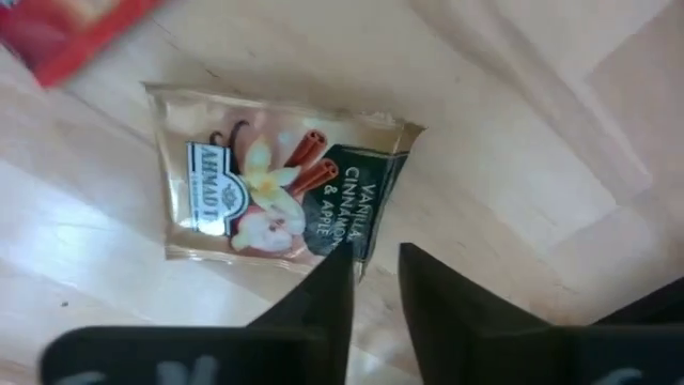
> Give the two-axis move, ignoring depth, that centers the gripper on the pale beige tea sachet seen at x=271, y=193.
left by 3.3 cm; up by 1.8 cm
> What's the approach distance from the fingertips to the pale beige tea sachet seen at x=271, y=193?
0.5 cm
